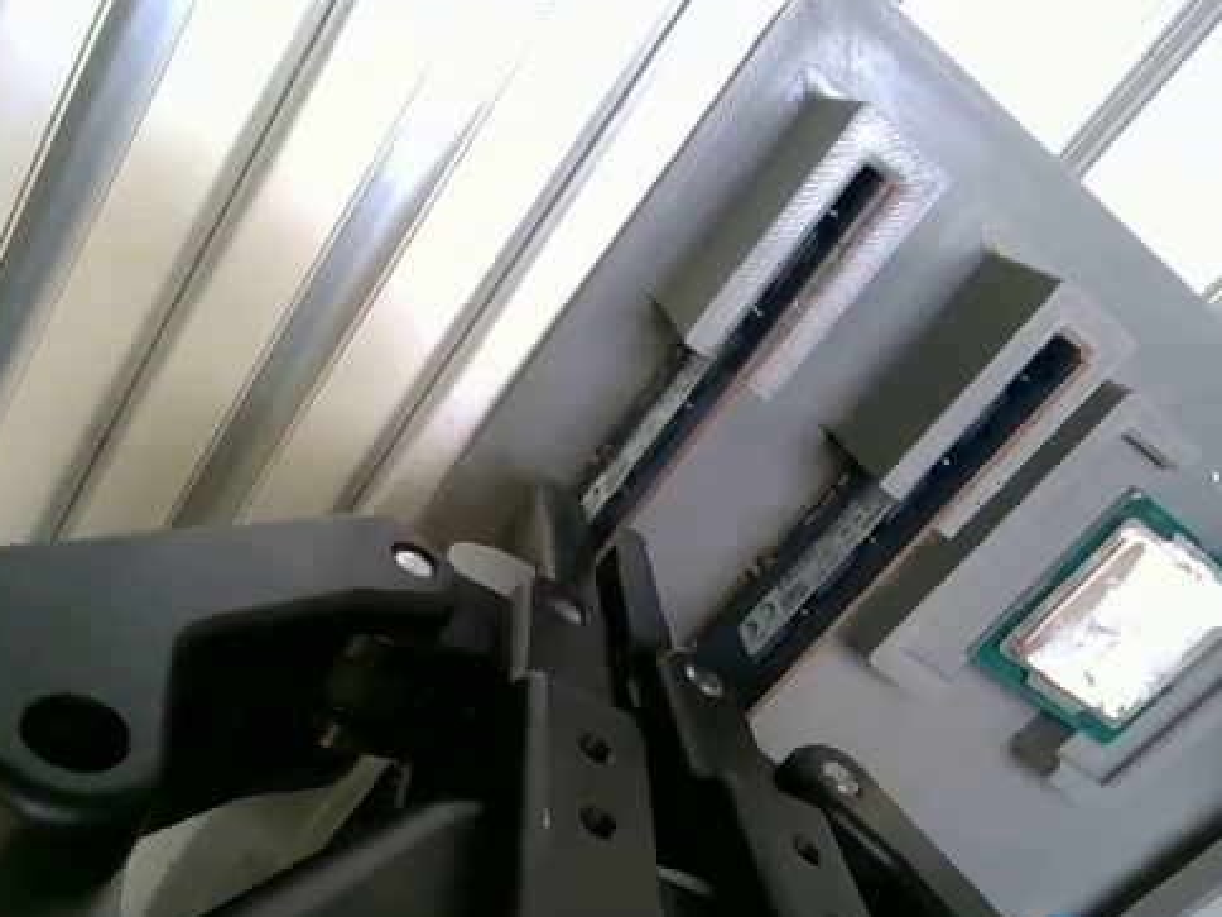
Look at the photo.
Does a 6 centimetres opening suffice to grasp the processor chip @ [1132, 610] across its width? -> Yes.
